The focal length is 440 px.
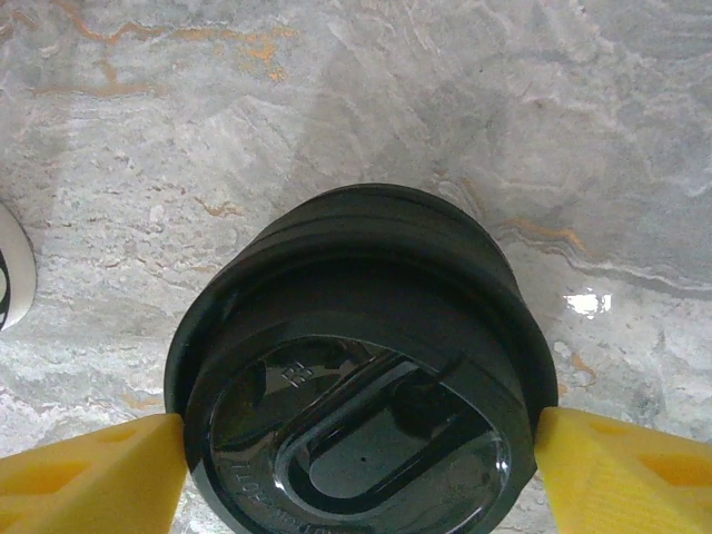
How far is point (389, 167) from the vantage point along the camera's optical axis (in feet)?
0.410

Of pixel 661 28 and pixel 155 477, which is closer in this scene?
pixel 155 477

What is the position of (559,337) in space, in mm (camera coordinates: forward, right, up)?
(130, 60, -21)

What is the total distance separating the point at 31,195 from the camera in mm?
151

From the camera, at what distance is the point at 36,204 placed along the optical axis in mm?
152

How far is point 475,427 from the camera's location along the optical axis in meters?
0.085

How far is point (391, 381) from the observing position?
0.083m

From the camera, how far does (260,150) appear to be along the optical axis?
0.131 meters

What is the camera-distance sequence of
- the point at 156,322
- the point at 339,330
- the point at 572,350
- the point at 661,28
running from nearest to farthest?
the point at 339,330
the point at 661,28
the point at 572,350
the point at 156,322

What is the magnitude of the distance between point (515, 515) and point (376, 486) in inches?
3.45

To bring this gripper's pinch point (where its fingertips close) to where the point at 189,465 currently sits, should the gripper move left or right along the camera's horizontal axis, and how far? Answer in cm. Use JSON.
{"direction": "left", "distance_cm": 3.9}

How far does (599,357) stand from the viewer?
0.129 metres

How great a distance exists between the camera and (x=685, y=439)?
0.241 feet

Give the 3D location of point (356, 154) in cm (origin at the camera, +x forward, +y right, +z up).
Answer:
(12.6, 0.0, 3.3)

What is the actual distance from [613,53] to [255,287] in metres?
0.104

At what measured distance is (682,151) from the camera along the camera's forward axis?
0.361ft

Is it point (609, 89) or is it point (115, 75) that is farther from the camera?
point (115, 75)

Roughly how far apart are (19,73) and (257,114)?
82 millimetres

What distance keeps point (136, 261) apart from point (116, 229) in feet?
0.042

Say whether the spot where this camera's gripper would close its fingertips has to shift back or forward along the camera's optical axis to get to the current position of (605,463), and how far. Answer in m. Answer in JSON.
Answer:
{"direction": "back", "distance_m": 0.024}

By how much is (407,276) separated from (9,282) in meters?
0.144

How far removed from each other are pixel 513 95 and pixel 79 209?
5.66 inches

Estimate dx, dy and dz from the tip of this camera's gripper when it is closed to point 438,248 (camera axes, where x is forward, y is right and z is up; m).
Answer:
(0.000, 0.016, 0.039)

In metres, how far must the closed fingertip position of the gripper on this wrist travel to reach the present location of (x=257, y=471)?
0.025

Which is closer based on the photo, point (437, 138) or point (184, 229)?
point (437, 138)

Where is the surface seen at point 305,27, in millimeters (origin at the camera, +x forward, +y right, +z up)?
(119, -14, 66)

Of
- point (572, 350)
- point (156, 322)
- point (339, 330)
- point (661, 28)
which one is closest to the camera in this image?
point (339, 330)
